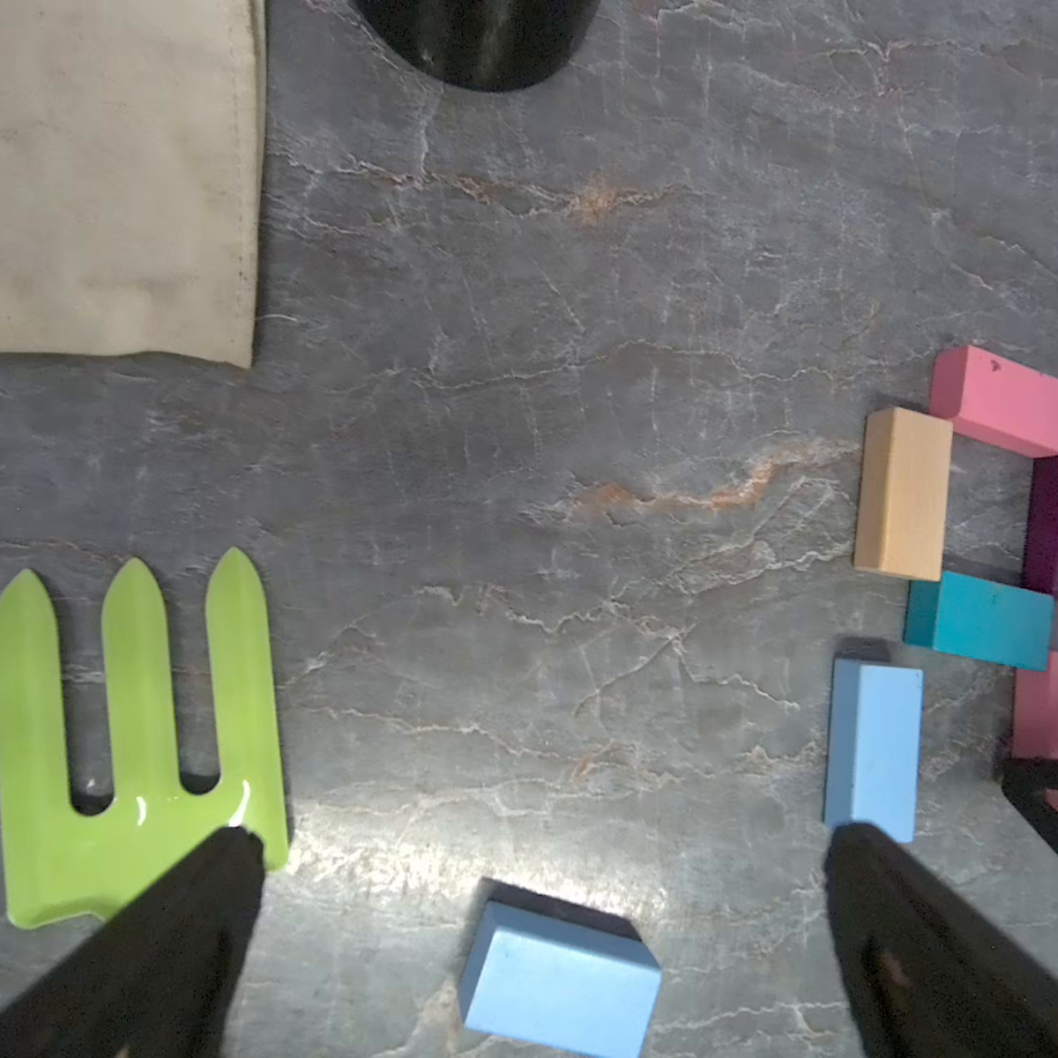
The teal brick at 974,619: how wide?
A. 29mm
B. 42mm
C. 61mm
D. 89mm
A. 29mm
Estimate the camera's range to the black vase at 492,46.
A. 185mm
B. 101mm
A. 185mm
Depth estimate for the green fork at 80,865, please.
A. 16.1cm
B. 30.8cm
A. 16.1cm
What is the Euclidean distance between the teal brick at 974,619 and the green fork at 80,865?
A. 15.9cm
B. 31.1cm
B. 31.1cm
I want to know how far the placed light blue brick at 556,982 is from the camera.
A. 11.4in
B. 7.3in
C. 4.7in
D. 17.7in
B. 7.3in
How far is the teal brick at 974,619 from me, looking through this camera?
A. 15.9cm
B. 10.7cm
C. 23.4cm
C. 23.4cm
